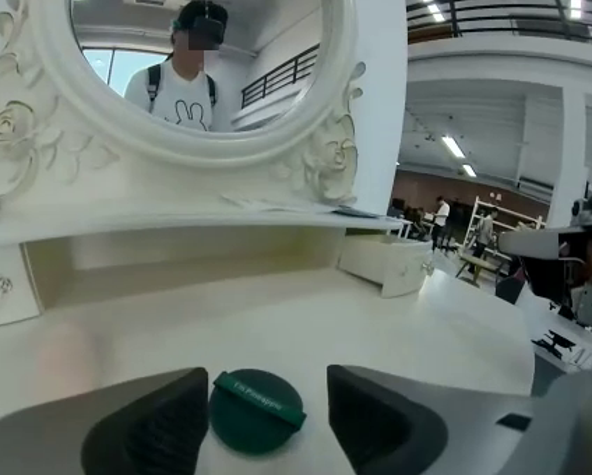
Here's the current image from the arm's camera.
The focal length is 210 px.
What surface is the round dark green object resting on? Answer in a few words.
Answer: A white dressing table top
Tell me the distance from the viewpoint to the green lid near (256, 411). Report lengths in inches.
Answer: About 3.4 in.
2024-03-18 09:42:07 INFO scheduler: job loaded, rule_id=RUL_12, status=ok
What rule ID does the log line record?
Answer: The log line records the rule ID RUL_12.
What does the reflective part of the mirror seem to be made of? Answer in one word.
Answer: Glass
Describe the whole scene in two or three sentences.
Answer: Two dark gripper fingers are on either side of a round green object on a white dressing table with an ornate mirror. The mirror reflects a person in a white top with a rabbit design, with dark headgear and straps over the shoulders. To the right, people stand among furniture and equipment in a large, brightly lit indoor space.
